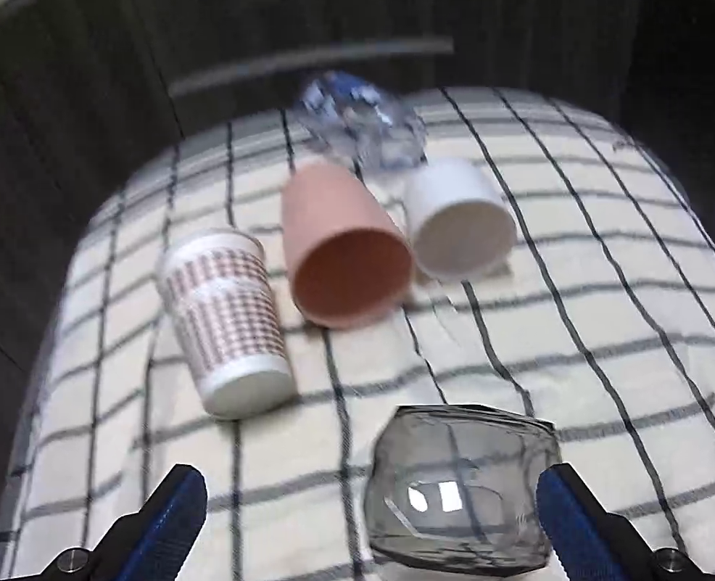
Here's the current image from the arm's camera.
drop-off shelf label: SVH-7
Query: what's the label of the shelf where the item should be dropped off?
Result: the drop-off shelf label is SVH-7.
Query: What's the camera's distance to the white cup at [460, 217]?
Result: 25.5 cm
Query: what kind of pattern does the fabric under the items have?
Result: dark grid lines on off-white
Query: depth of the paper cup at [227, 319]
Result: 22.0 cm
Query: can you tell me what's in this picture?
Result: a robot gripper is over a cloth-covered surface with several cups lying on it, a clear grey faceted item up close and a shiny bluish see-through item at the back.
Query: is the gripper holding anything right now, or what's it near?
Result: nothing gripped, but its right finger is at the clear grey item
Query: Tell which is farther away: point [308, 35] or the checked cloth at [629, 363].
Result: point [308, 35]
